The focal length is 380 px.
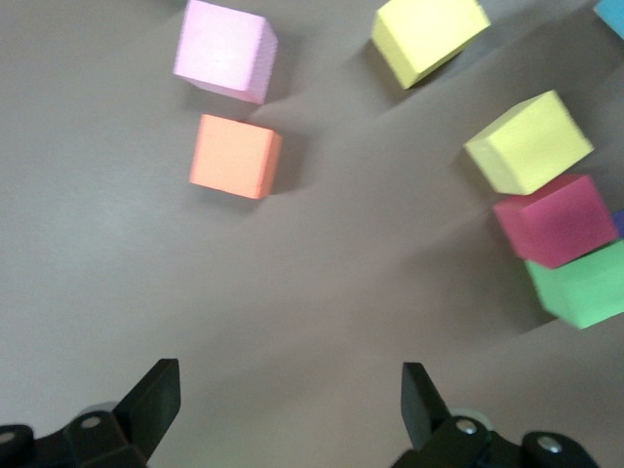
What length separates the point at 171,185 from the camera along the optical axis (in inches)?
15.39

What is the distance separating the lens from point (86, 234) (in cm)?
40.7

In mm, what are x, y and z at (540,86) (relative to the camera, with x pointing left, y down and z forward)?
(-210, -141, 348)

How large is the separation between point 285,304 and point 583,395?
0.329m

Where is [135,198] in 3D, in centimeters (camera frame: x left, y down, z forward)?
(18.9, -4.2, 39.6)

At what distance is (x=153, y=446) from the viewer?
0.412 feet

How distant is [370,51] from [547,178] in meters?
0.194

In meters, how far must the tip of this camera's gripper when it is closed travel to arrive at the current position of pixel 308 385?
0.273

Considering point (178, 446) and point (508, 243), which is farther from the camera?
point (178, 446)

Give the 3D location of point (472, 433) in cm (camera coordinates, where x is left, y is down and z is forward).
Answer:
(-4.3, 5.3, 10.1)

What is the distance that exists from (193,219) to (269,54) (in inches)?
7.06

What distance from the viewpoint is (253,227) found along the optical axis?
39.2 cm

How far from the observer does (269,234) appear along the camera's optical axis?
0.392 metres

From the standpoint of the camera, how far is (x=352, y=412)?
0.419 meters

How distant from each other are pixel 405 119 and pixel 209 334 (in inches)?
12.01

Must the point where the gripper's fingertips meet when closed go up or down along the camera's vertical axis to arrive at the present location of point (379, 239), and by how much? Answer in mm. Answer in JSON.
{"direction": "up", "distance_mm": 61}

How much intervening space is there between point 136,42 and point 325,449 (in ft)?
1.569

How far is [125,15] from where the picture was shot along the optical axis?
365 mm

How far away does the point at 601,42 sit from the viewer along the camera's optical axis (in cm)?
33.9

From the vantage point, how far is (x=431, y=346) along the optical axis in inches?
15.70

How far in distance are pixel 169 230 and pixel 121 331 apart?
0.132m

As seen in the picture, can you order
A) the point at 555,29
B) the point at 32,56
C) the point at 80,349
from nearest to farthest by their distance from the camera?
1. the point at 555,29
2. the point at 32,56
3. the point at 80,349

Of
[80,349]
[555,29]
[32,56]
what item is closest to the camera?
[555,29]

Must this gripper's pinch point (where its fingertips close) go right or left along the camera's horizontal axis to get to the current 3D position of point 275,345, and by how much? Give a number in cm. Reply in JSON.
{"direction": "left", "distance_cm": 3.3}

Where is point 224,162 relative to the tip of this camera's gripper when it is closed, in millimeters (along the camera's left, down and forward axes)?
(67, -127, 158)

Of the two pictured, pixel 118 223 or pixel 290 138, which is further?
pixel 118 223

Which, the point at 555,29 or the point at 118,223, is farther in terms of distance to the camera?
the point at 118,223
